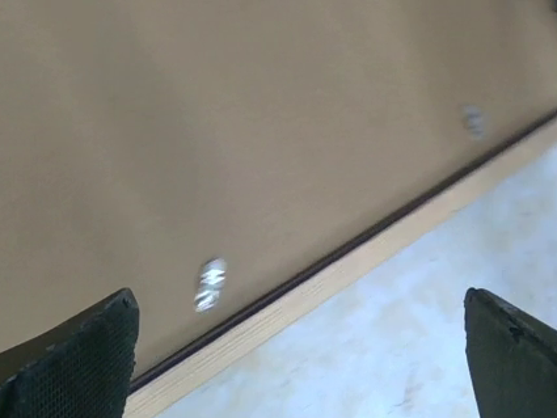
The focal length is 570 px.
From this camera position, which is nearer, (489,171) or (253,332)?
(253,332)

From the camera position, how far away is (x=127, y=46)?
25.9cm

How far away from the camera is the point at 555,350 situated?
0.317ft

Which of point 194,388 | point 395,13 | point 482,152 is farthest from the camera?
point 482,152

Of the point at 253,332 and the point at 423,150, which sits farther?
the point at 423,150

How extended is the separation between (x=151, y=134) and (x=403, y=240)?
150 mm

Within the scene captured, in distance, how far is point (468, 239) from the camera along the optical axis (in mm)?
356

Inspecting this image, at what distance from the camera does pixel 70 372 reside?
104mm

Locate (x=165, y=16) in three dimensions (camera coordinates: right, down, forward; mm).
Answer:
(-52, -89, 268)

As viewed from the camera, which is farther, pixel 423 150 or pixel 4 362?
pixel 423 150

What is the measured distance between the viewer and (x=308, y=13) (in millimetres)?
302

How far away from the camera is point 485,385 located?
12.6 cm

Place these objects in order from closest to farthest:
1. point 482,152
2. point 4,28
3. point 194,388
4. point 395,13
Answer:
point 4,28
point 194,388
point 395,13
point 482,152

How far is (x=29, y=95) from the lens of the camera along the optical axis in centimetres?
24.1

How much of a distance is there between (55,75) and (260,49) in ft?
0.32

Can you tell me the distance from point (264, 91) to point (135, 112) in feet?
0.22

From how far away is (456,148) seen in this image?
350 mm

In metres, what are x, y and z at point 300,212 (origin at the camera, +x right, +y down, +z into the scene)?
(0.012, 0.002, 0.297)

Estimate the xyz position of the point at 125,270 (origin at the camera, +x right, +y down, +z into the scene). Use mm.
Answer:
(-69, 28, 258)

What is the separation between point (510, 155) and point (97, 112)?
25.4 cm

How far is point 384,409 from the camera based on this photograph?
0.33 m

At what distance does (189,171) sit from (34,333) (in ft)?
0.32

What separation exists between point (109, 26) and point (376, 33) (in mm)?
148
